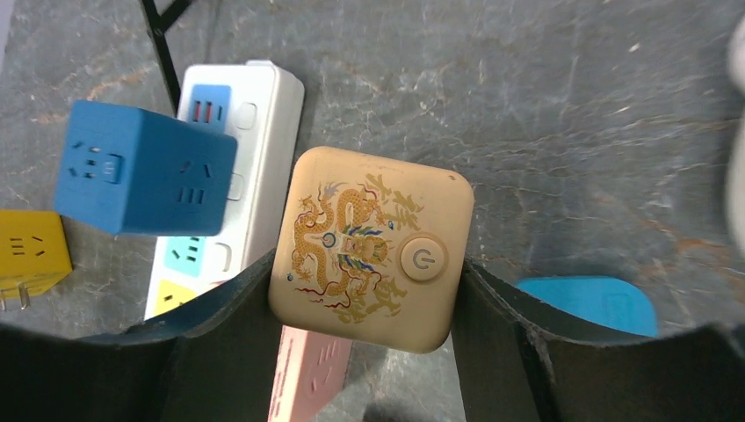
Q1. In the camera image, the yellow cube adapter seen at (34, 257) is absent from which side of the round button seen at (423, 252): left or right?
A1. right

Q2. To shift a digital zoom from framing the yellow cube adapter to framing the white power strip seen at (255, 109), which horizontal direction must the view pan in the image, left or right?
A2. right

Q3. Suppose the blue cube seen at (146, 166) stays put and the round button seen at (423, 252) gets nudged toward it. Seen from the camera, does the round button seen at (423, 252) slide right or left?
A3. left

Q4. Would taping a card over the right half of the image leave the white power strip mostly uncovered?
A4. yes

